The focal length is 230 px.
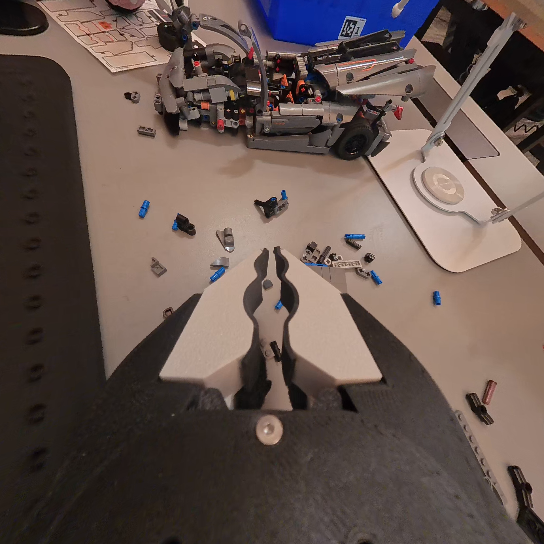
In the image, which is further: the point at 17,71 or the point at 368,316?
the point at 17,71

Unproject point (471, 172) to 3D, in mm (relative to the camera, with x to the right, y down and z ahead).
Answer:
(312, -156, 357)

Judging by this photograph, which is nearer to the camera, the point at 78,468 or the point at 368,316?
the point at 78,468

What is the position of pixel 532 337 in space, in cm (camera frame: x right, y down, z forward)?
(28.5, 7.2, 25.0)

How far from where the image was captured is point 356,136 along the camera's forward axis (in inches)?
10.65

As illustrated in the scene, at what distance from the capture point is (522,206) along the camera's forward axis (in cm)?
25.9

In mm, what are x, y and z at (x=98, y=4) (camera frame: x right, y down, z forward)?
(-236, -364, 310)

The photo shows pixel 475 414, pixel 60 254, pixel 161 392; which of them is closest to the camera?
pixel 161 392

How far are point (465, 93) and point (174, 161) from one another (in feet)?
1.127

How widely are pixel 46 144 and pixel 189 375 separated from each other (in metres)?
0.245

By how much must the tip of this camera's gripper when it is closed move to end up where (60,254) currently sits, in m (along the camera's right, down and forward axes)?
(-0.148, 0.002, 0.007)

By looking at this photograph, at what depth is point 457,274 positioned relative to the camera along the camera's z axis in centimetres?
26.3

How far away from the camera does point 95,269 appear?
0.179 metres

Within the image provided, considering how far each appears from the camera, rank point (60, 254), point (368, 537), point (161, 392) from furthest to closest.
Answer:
point (60, 254) → point (161, 392) → point (368, 537)

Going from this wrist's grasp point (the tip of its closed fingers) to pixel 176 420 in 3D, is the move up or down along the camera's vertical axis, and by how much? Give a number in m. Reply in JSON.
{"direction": "down", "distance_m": 0.048}

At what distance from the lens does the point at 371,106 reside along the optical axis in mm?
264

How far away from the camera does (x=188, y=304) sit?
0.089 m

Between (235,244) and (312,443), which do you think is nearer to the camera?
(312,443)

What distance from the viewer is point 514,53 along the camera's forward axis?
1280 mm

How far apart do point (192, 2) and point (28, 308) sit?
0.510 meters

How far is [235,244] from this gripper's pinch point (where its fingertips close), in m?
0.073

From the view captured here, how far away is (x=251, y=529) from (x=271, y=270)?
0.590 feet

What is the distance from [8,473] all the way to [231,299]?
144 millimetres

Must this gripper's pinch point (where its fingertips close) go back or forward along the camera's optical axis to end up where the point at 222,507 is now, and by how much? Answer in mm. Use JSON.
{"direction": "back", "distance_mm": 113}

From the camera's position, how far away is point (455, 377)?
210mm

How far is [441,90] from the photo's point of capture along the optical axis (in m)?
0.450

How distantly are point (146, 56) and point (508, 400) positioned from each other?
553 mm
